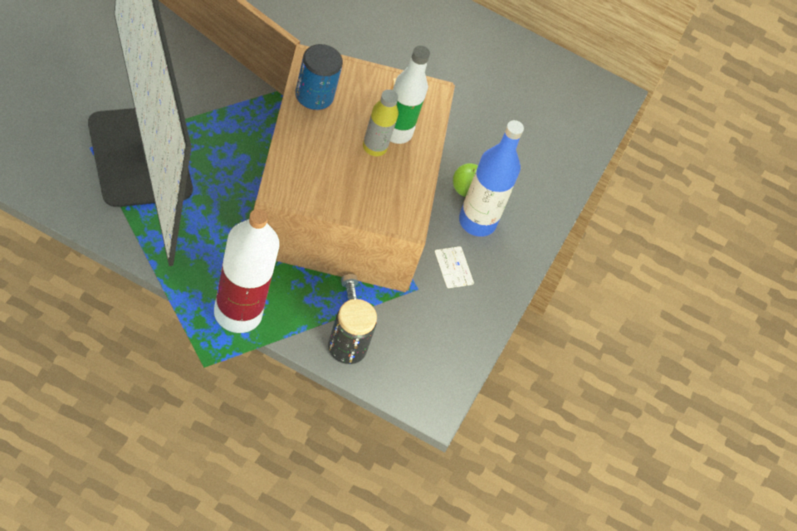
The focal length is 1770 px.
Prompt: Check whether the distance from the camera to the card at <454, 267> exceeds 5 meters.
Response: No.

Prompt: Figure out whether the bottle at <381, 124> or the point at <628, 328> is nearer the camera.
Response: The bottle at <381, 124>.

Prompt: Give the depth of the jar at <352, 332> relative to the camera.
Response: 3.11 meters.

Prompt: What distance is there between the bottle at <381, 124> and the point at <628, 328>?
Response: 1.48 meters.

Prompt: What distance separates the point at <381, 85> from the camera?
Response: 3.36 meters.

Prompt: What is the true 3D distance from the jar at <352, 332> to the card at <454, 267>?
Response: 0.33 meters.

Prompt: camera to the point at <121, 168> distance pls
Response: 3.33 meters.

